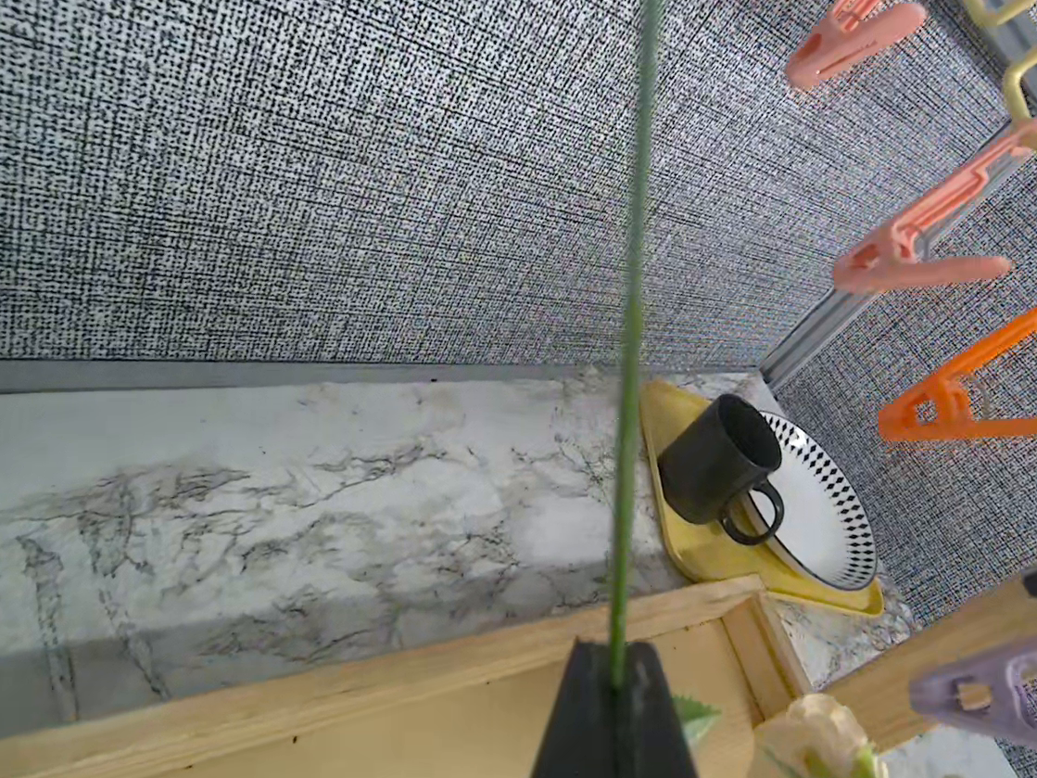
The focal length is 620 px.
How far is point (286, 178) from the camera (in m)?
0.382
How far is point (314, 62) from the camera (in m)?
0.342
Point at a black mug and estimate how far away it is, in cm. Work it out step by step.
Pixel: (721, 460)
Edges: (689, 521), (775, 436)
Apparent span = √((775 − 689)² + (521 − 436)²) = 121 px
True span ≈ 11.0 cm
Distance from the camera = focal length × true span / apparent span = 620 × 11.0 / 121 = 56.4 cm
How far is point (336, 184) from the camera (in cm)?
40.1
